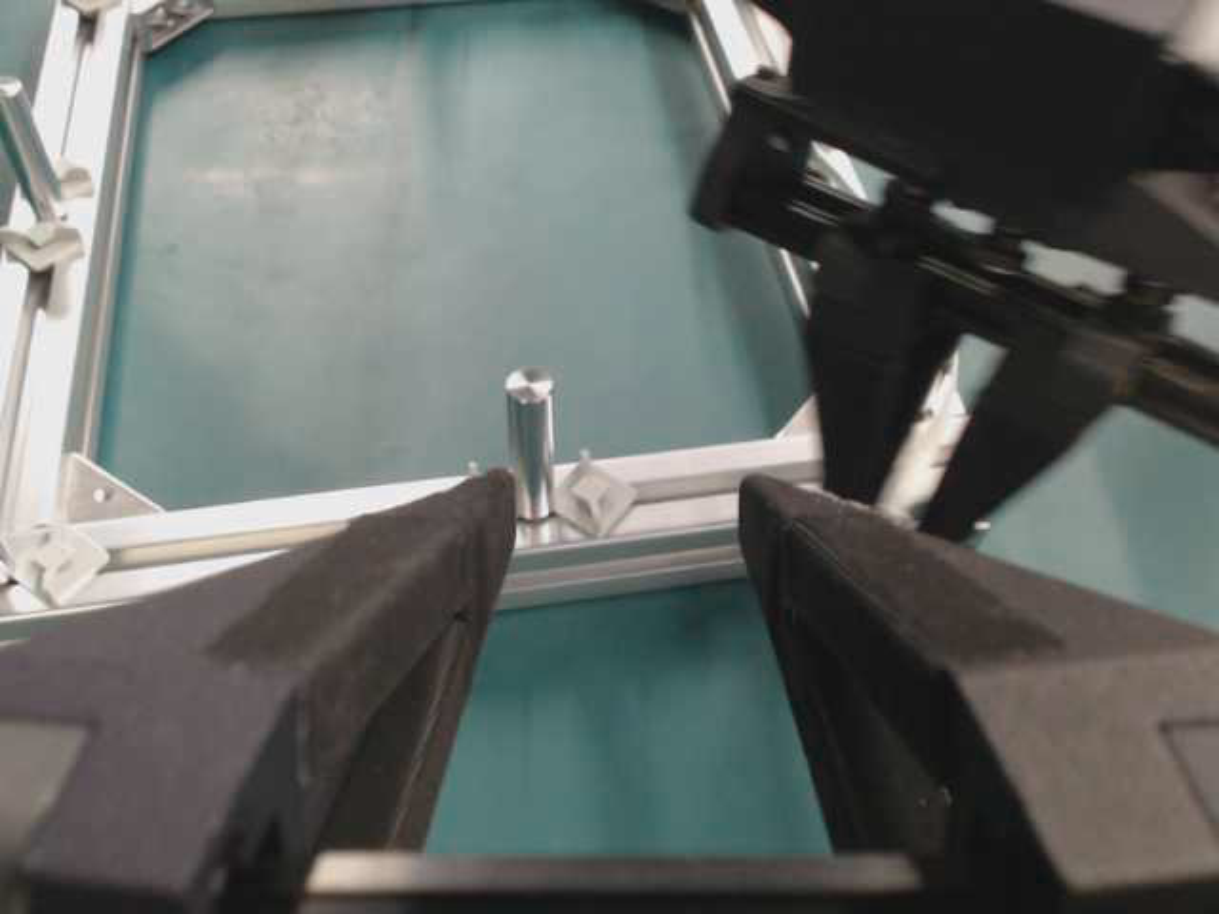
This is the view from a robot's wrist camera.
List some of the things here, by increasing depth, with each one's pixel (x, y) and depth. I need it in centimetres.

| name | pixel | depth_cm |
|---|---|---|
| silver metal cylinder | [530, 391] | 30.7 |
| metal corner bracket | [88, 492] | 35.3 |
| aluminum frame | [56, 324] | 39.6 |

